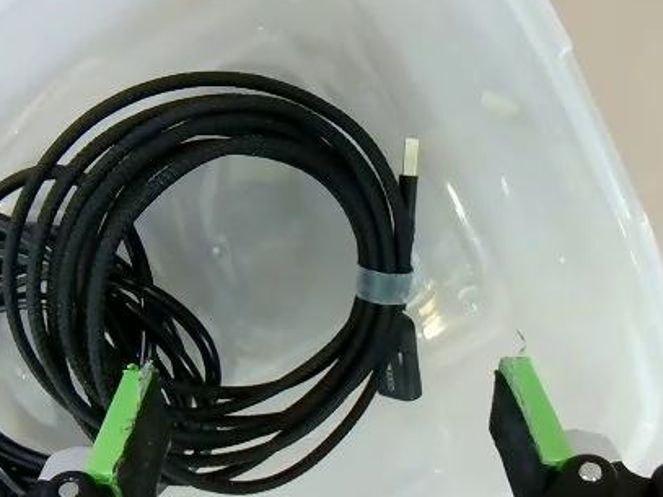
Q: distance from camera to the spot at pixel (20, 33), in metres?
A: 0.157m.
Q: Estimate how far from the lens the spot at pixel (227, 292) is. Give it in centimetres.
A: 23.1cm.
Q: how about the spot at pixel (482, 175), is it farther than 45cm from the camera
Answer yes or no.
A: No.
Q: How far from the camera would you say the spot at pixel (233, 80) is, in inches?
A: 6.4in.
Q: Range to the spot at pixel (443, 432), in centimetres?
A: 25.7cm.
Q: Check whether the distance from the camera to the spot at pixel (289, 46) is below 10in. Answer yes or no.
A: Yes.
